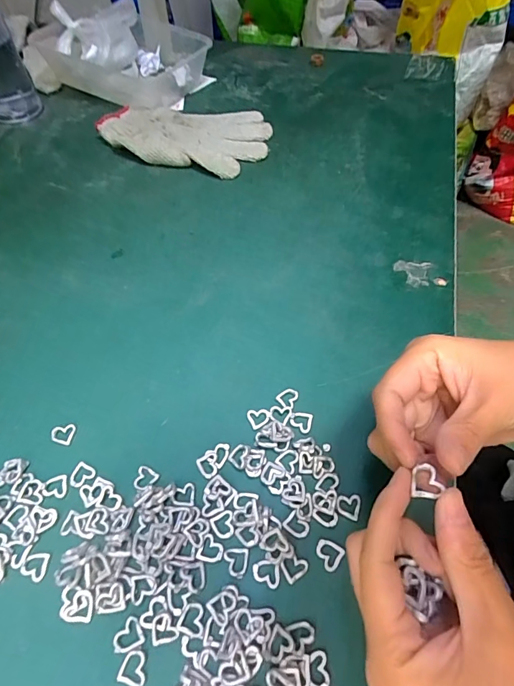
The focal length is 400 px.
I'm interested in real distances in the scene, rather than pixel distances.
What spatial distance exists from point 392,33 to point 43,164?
1.45 metres

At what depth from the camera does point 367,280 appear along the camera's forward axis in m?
0.36

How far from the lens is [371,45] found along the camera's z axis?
4.776 feet

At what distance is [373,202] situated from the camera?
1.376ft

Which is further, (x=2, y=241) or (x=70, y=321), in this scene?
(x=2, y=241)

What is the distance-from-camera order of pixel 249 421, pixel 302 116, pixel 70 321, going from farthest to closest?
pixel 302 116 → pixel 70 321 → pixel 249 421

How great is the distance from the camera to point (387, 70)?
23.80 inches

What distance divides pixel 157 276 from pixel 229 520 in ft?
0.73

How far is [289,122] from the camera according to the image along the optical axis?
1.697 feet

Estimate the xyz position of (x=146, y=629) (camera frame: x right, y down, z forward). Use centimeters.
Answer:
(-5.9, 15.2, 21.4)

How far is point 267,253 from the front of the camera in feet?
1.26

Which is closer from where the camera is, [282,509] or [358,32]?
[282,509]

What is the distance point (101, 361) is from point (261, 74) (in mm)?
539

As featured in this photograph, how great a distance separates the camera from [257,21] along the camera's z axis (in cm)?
141.5

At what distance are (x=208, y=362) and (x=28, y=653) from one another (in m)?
0.20

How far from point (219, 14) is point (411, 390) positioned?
177.9cm

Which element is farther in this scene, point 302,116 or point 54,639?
point 302,116

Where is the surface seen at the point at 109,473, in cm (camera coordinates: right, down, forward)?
(-9.6, 8.5, 26.2)

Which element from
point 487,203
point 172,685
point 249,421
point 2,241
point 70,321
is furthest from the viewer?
point 487,203

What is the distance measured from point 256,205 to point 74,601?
364 millimetres

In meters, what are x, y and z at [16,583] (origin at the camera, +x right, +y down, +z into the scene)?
(-0.136, 0.136, 0.228)

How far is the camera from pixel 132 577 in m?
0.23

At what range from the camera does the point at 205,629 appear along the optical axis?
0.694 feet
